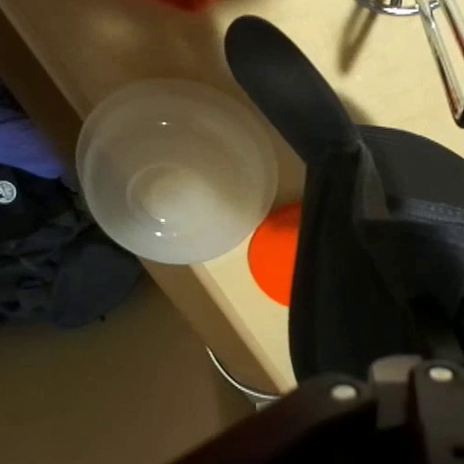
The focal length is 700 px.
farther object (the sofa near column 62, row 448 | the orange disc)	the sofa
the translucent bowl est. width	18.8 cm
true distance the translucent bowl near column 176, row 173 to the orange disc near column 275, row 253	14.1 cm
